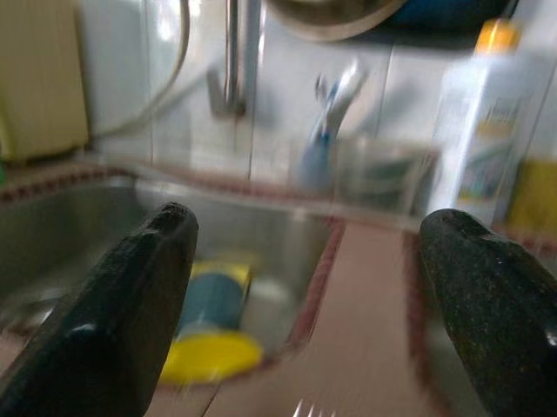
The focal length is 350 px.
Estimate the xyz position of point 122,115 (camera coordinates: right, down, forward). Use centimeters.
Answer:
(-27.3, -15.5, 61.5)

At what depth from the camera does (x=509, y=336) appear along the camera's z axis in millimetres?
63

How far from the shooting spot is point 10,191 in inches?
17.35

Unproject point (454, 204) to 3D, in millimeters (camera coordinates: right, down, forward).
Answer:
(204, 2, 400)

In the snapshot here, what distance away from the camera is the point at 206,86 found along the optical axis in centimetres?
55.5

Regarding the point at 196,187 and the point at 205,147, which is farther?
the point at 205,147

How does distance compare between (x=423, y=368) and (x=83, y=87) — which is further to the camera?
(x=83, y=87)

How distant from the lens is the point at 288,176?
50.8 cm

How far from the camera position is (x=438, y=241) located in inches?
3.56

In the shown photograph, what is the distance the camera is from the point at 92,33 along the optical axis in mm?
586

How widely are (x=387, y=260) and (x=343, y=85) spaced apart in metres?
0.215

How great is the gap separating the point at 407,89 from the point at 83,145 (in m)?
0.544

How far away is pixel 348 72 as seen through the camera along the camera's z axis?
0.416 meters

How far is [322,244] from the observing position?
16.05 inches

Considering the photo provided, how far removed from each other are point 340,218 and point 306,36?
0.834 feet

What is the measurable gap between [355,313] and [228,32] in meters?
0.415

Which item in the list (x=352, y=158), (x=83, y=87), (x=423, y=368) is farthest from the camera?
(x=83, y=87)

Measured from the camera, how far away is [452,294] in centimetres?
8.2

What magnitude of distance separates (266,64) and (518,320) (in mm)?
511

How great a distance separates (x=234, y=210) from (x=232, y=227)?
0.027 meters

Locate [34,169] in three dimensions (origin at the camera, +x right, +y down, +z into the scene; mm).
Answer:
(-358, -49, 515)

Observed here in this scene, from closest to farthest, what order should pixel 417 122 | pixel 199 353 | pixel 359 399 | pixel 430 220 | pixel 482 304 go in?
pixel 482 304
pixel 430 220
pixel 359 399
pixel 199 353
pixel 417 122
